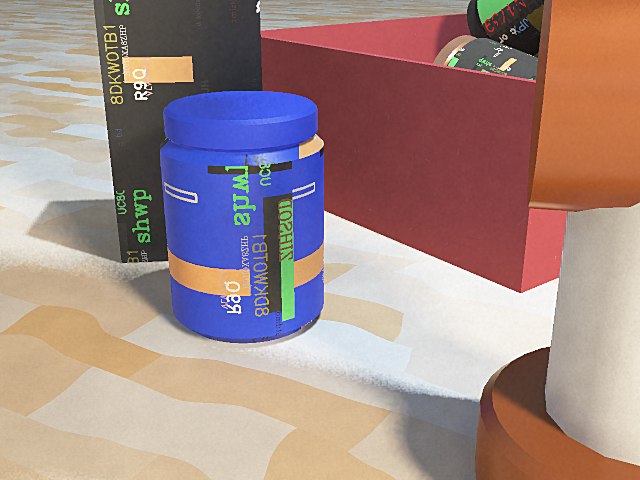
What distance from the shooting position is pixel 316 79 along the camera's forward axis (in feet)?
1.778

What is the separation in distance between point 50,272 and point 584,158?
356 millimetres

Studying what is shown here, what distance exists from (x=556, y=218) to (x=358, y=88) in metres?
0.159

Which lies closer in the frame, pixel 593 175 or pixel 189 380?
pixel 593 175

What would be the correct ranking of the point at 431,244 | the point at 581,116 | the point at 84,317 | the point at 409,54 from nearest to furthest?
the point at 581,116, the point at 84,317, the point at 431,244, the point at 409,54

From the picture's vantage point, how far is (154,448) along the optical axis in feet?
0.998

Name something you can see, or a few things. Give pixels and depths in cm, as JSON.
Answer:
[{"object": "jar", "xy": [244, 213], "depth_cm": 35.2}]

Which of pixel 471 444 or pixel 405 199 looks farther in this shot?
pixel 405 199

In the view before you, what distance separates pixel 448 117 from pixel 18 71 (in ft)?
3.071

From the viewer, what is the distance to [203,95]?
0.395 metres

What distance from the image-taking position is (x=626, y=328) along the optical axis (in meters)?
0.226

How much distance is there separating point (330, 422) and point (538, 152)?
162 mm

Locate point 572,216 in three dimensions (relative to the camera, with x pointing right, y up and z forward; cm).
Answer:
(8.0, 0.7, 23.9)

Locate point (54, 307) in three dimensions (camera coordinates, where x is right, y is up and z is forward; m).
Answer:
(-0.147, -0.037, 0.421)

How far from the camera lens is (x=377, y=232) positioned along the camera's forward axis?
527 millimetres

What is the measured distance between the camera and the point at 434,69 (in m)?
0.450

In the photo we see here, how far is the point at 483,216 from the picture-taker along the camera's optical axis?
0.445 meters

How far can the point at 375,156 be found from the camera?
51.0 cm
